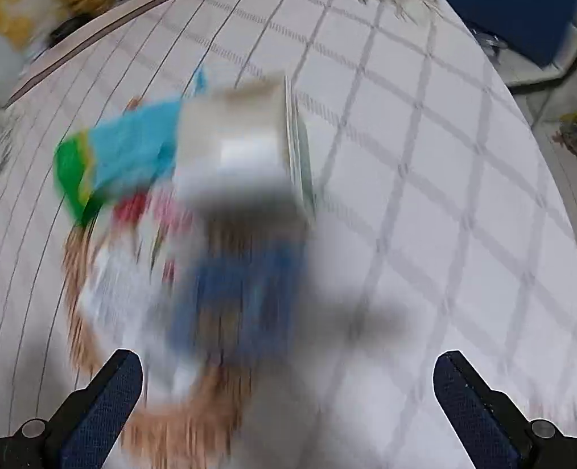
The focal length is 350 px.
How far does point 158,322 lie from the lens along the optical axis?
0.886ft

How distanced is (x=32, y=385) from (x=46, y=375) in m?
0.035

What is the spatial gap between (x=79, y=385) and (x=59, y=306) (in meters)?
0.085

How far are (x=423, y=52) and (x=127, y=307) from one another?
365 mm

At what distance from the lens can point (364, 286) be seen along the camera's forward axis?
0.243 meters

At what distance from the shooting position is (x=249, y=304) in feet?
0.842

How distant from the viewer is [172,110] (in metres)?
0.328

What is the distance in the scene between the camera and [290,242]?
0.269 m

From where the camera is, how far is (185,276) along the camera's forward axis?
0.278 metres

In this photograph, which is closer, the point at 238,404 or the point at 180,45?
the point at 238,404

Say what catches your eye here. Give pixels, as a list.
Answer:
- tray [238, 146]

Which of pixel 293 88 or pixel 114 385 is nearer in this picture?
pixel 114 385

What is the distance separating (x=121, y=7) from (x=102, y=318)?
1.627 ft

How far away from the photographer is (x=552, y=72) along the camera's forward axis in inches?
21.59

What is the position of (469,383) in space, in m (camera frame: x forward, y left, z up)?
(0.082, -0.051, -0.041)

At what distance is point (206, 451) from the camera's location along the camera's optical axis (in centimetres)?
23.3

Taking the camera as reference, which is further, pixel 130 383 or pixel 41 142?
pixel 41 142

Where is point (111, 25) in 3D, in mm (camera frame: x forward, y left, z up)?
(440, 284, 343)
